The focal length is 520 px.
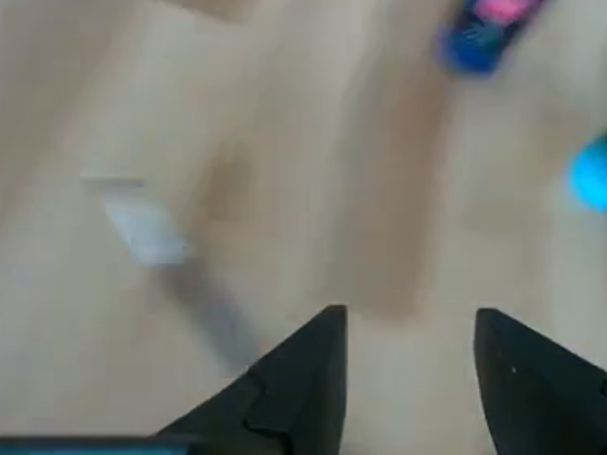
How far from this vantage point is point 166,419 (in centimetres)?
15.7

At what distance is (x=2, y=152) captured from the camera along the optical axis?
0.589 ft

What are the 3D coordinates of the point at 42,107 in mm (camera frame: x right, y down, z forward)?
(-88, -41, 189)

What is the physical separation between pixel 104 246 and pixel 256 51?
4.00 inches

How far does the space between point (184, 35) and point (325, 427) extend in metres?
0.180

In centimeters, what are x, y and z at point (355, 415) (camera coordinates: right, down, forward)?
(1.7, 6.3, 16.8)

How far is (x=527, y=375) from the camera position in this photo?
2.85 inches

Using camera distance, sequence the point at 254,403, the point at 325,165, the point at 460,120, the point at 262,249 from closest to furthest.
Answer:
1. the point at 254,403
2. the point at 262,249
3. the point at 325,165
4. the point at 460,120

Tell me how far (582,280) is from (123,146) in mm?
191

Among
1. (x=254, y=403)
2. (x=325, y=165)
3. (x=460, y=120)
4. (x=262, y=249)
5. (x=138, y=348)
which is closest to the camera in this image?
(x=254, y=403)

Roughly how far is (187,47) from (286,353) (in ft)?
0.543

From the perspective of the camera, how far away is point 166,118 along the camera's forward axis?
0.198 meters

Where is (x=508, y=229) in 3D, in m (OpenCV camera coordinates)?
(0.088, 0.001, 0.213)

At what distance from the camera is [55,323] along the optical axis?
161 mm

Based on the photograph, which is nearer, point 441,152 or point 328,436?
point 328,436

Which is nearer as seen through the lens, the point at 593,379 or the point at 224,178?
the point at 593,379

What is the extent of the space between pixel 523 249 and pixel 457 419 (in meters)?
0.079

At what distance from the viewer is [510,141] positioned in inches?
9.19

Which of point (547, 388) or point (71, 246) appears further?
point (71, 246)

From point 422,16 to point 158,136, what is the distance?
0.471 feet

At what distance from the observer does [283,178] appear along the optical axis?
199 mm

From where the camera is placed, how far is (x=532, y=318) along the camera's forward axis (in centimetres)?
19.8

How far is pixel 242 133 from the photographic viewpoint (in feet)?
0.666
